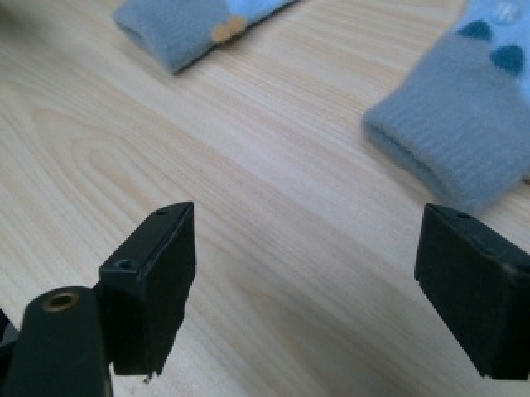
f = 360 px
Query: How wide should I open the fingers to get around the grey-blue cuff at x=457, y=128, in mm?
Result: I'd estimate 58 mm.
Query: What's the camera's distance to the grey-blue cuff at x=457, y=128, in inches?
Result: 5.1 in from the camera.
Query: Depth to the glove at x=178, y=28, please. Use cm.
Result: 18.0 cm, roughly.
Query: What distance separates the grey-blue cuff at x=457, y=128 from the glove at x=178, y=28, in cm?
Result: approx 13.8 cm
